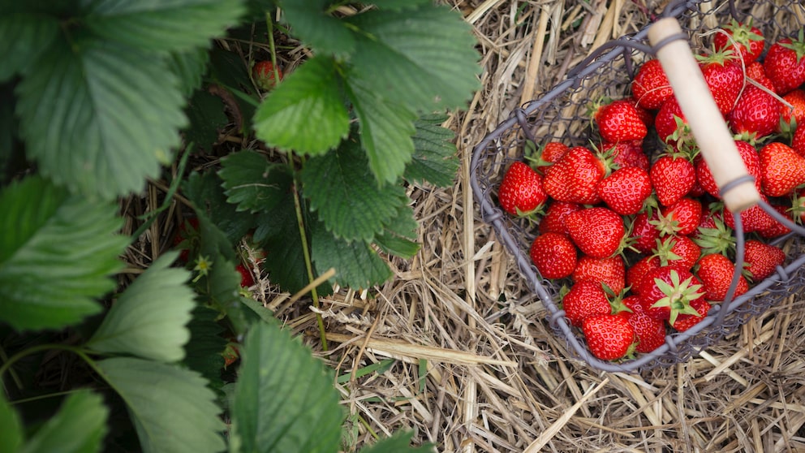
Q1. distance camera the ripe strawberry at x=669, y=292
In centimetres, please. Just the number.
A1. 43.5

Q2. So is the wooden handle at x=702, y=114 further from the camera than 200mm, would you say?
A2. yes

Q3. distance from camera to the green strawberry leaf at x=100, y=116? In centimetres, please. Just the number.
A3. 27.4

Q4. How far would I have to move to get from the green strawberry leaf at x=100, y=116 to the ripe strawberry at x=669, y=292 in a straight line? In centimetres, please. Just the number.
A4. 31.0

